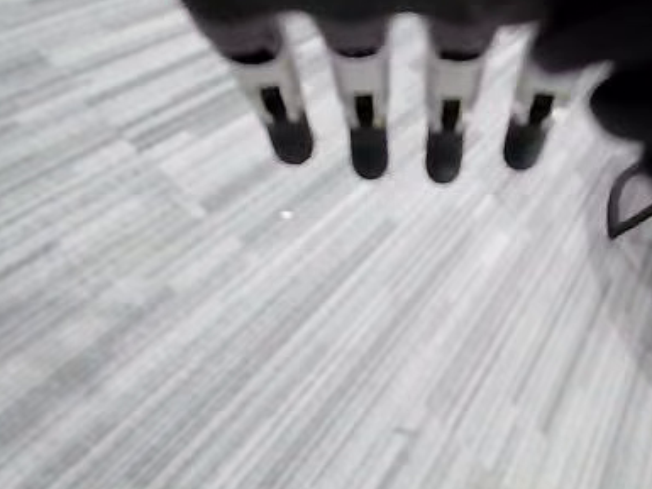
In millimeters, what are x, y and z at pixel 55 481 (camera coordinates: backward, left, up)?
(-414, 199, -179)

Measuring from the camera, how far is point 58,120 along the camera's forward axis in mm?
563

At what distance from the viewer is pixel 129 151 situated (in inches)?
22.59

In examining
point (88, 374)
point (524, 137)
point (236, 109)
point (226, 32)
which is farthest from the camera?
point (236, 109)

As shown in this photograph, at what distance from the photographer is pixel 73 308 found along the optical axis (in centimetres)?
48.0

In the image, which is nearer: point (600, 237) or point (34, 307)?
point (34, 307)

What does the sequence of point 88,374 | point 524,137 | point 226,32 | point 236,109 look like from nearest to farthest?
point 226,32 → point 524,137 → point 88,374 → point 236,109

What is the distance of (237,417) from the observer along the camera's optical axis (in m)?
0.476

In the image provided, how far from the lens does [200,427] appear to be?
463 mm

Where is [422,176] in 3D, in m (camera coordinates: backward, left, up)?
(-0.715, -0.136, 0.095)

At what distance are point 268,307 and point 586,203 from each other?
23.77 inches

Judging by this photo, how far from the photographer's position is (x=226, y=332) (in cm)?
51.1

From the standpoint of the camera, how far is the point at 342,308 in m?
0.568

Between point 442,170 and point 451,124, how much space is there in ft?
0.078

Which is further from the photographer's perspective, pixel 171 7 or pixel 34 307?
pixel 171 7

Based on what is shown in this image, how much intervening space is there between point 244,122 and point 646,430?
67.4 cm

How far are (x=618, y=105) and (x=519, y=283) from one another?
2.165 ft

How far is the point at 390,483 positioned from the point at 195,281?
275mm

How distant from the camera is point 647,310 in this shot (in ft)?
2.512

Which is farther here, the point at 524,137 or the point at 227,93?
the point at 227,93

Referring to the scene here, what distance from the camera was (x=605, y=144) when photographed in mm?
953

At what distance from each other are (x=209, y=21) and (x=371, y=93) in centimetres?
5.2

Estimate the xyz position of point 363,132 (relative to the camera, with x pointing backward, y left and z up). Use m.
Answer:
(-0.156, -0.012, 0.033)
